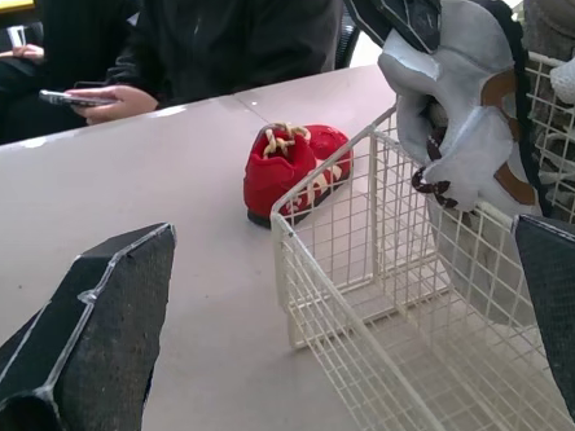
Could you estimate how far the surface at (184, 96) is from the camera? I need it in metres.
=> 0.912
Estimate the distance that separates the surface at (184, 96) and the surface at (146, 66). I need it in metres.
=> 0.099
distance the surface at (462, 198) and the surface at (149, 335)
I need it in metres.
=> 0.162
